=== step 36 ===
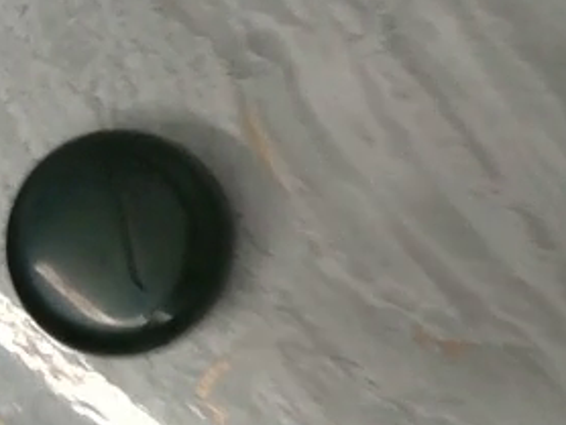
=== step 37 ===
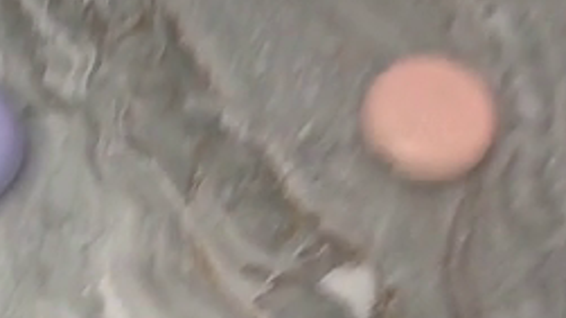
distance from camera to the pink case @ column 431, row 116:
32 centimeters.
